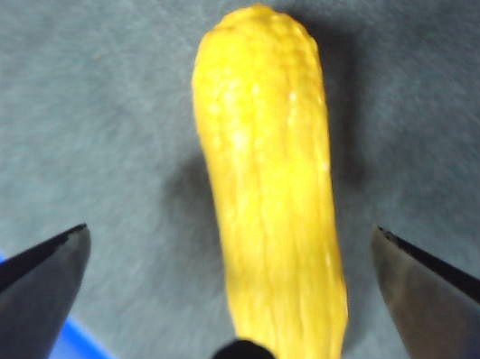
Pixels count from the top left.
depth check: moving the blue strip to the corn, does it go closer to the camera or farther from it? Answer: closer
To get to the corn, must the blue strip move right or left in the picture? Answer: right
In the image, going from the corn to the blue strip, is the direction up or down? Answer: down
